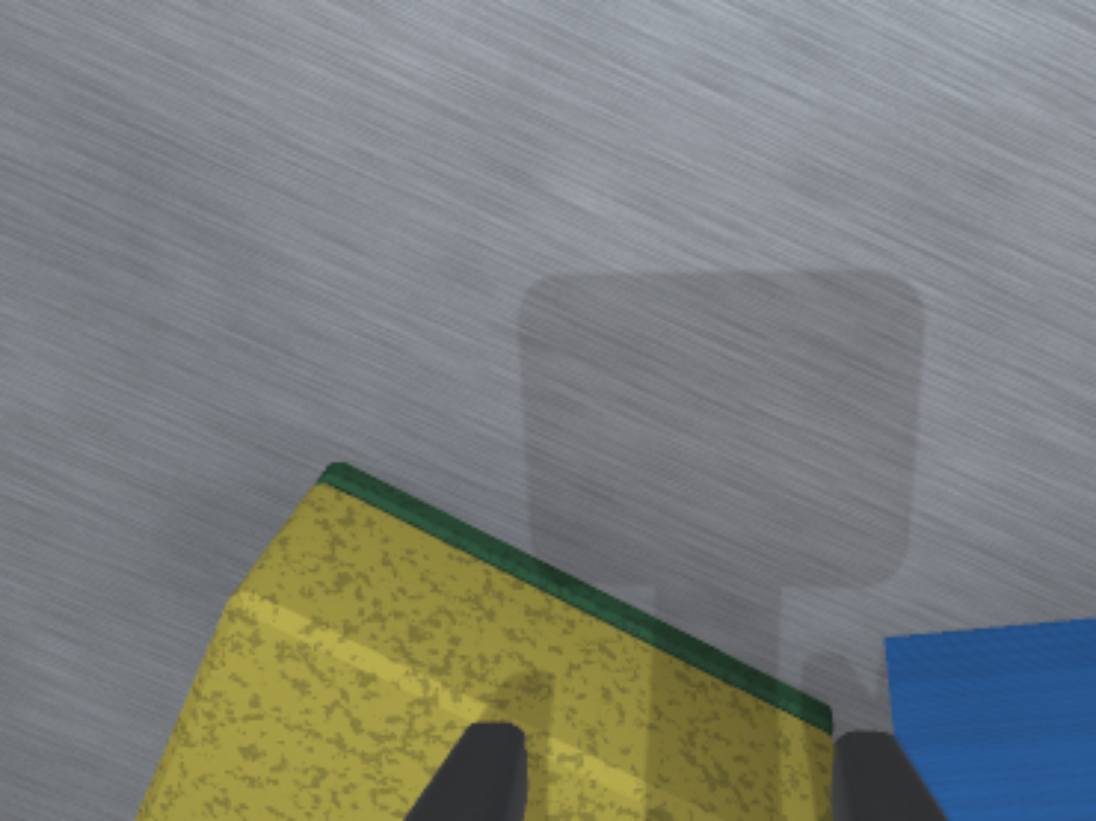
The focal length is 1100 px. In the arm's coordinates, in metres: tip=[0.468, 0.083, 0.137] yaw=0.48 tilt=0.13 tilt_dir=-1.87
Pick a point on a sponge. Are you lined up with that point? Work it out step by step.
Sponge: pixel (620, 766)
Spot straight below the gripper: (713, 511)
Gap right in the image ≈ -0.010 m
Gap up in the image ≈ -0.021 m
Image right, in the arm's axes = (cos(yaw), sin(yaw)) = (cos(0.48), sin(0.48)) = (0.887, 0.462)
Image up, in the arm's axes = (-sin(yaw), cos(yaw)) = (-0.462, 0.887)
Move = gap right · image right + gap up · image up = -0.010 · (0.887, 0.462) + (-0.021) · (-0.462, 0.887) = (0.001, -0.023) m
Target = tip + move = (0.468, 0.083) + (0.001, -0.023) = (0.469, 0.060) m
Distance to move = √(0.001² + (-0.023)²) = 0.023 m
Lined up (within 0.02 m)? 0.023 ≥ 0.02, so no
